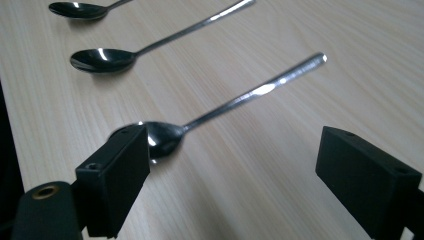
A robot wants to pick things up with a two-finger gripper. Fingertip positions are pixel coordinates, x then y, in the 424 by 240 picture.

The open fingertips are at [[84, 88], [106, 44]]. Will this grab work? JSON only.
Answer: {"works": true}

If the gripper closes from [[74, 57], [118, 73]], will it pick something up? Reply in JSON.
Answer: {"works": false, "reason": "slips"}

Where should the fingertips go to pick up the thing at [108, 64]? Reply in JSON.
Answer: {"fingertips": [[102, 89], [104, 45]]}

